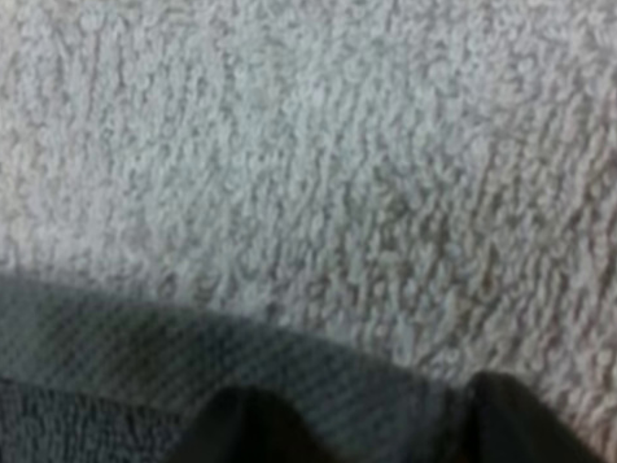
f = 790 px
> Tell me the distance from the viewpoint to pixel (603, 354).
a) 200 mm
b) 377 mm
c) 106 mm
c
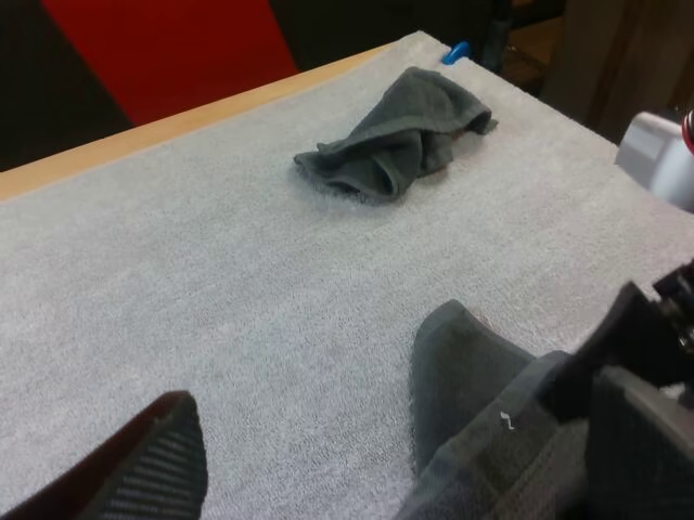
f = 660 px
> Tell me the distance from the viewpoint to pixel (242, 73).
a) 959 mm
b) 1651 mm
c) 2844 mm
a
